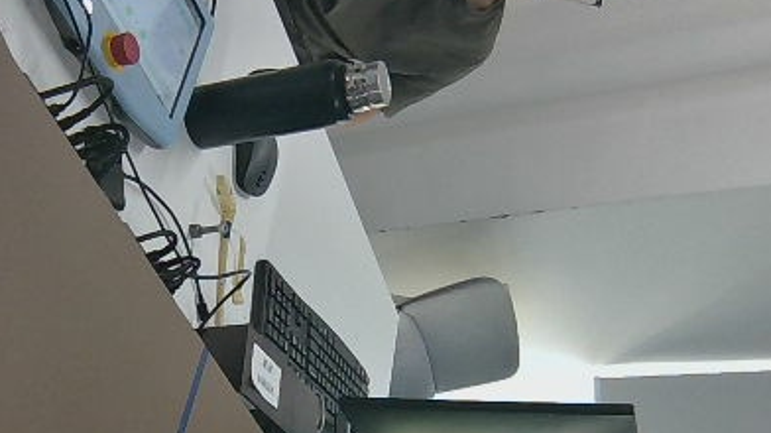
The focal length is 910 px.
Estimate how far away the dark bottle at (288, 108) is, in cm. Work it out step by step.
True span ≈ 6.7 cm
Edge pixels: (281, 70), (292, 131)
Span in pixels = sqrt((292 - 281)^2 + (131 - 70)^2) = 62 px
Depth = focal length * true span / span in pixels = 910 * 6.7 / 62 = 98.3 cm
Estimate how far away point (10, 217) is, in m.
0.577
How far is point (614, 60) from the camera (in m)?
2.352
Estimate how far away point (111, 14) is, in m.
0.845
